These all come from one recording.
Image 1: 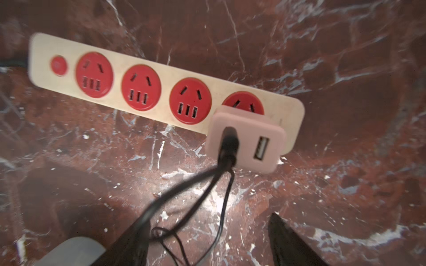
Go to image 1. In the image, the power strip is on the right.
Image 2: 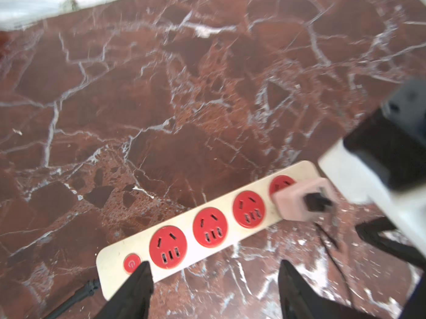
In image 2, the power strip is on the left.
